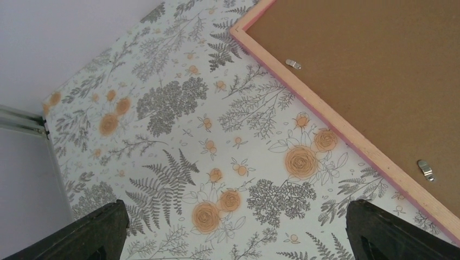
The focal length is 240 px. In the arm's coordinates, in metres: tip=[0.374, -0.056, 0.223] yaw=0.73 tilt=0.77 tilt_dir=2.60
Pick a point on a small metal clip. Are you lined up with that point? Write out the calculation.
Small metal clip: at (425, 168)
Spot straight below the gripper: (284, 204)
Error right in the picture ≈ 0.152 m
Error up in the picture ≈ 0.035 m
Picture right, in the arm's axes = (cos(yaw), sin(yaw)) = (cos(0.73), sin(0.73)) = (0.745, 0.667)
Picture up, in the arm's axes = (-sin(yaw), cos(yaw)) = (-0.667, 0.745)
Move = error right × picture right + error up × picture up = 0.152 × (0.745, 0.667) + 0.035 × (-0.667, 0.745) = (0.090, 0.127) m
Target = tip + move = (0.374, -0.056) + (0.090, 0.127) = (0.464, 0.071) m
Distance to move = √(0.090² + 0.127²) = 0.156 m
Lined up (within 0.02 m)? 0.156 ≥ 0.02, so no
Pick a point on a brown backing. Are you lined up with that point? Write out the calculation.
Brown backing: at (376, 50)
Spot straight below the gripper: (284, 204)
Error right in the picture ≈ 0.131 m
Error up in the picture ≈ 0.187 m
Picture right, in the arm's axes = (cos(yaw), sin(yaw)) = (cos(0.73), sin(0.73)) = (0.745, 0.667)
Picture up, in the arm's axes = (-sin(yaw), cos(yaw)) = (-0.667, 0.745)
Move = error right × picture right + error up × picture up = 0.131 × (0.745, 0.667) + 0.187 × (-0.667, 0.745) = (-0.027, 0.227) m
Target = tip + move = (0.374, -0.056) + (-0.027, 0.227) = (0.347, 0.171) m
Distance to move = √((-0.027)² + 0.227²) = 0.229 m
Lined up (within 0.02 m)? 0.229 ≥ 0.02, so no
